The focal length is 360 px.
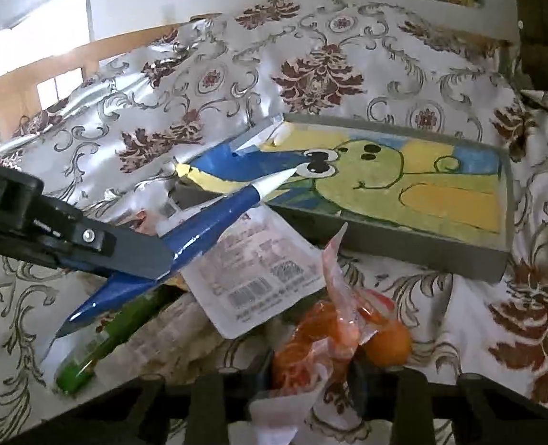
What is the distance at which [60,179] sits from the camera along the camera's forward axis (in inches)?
16.94

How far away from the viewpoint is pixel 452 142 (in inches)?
17.45

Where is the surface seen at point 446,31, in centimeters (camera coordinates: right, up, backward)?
(45.6, 55.3, -80.1)

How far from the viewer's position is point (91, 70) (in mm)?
733

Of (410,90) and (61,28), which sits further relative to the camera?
(61,28)

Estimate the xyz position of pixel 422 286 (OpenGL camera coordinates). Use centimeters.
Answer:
(11.4, -4.8, -25.5)

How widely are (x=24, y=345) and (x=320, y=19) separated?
755 mm

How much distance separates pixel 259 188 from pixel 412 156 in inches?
12.78

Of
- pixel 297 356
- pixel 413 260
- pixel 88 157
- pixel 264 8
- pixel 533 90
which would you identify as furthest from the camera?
pixel 264 8

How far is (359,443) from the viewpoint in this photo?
172mm

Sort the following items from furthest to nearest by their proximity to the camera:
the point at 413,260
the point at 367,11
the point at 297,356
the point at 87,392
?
the point at 367,11, the point at 413,260, the point at 87,392, the point at 297,356

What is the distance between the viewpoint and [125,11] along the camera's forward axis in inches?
48.04

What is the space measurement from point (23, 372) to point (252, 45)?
0.678 metres

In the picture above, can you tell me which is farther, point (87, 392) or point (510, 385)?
point (87, 392)

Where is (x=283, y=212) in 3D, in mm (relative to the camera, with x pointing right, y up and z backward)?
(8, 9, -324)

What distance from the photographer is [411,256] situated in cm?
27.8

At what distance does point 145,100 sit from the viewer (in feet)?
2.124

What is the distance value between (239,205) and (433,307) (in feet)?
0.521

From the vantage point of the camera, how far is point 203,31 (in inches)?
32.21

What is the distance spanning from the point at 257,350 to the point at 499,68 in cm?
81.3

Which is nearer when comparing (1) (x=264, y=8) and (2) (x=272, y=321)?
(2) (x=272, y=321)

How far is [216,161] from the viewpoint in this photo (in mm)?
447

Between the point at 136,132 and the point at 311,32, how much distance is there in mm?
395
